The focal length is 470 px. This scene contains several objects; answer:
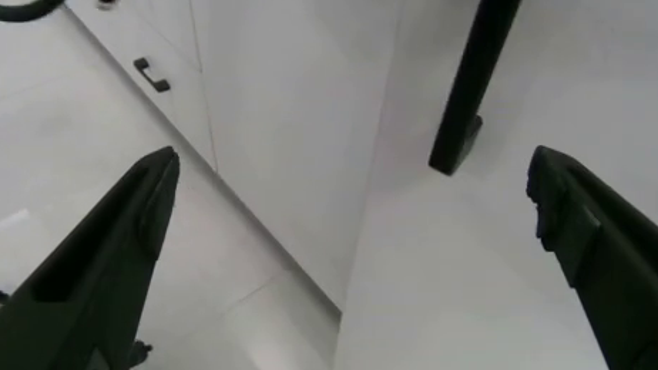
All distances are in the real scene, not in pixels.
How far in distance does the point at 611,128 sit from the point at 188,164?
33.64 inches

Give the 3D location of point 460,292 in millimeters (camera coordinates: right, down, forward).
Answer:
(105, 86, 378)

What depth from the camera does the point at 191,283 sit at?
0.778m

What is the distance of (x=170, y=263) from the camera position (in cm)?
80.2

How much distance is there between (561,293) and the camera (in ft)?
0.972

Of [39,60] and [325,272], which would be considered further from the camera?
[39,60]

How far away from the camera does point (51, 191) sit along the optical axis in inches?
35.11

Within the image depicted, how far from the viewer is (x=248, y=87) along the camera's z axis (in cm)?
53.6

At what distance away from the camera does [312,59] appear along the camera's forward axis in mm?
403

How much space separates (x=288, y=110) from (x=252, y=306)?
39.5 centimetres

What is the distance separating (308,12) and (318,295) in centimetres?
51.4

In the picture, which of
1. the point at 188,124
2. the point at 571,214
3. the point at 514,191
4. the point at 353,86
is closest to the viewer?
the point at 571,214

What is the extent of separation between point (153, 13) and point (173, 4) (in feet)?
0.321

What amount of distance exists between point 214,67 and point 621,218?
56.4cm

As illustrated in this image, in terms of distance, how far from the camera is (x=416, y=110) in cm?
32.0

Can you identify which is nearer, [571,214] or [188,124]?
[571,214]

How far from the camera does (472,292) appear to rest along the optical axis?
0.368 metres

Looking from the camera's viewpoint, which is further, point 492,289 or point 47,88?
point 47,88

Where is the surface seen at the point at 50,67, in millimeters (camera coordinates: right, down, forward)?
(-706, -298, 1156)

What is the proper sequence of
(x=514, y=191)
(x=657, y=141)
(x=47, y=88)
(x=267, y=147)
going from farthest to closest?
(x=47, y=88) → (x=267, y=147) → (x=514, y=191) → (x=657, y=141)

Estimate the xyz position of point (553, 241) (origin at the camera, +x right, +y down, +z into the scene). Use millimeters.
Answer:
(53, 13, 110)

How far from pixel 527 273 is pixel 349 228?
0.213 meters

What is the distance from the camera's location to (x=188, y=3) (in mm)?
560
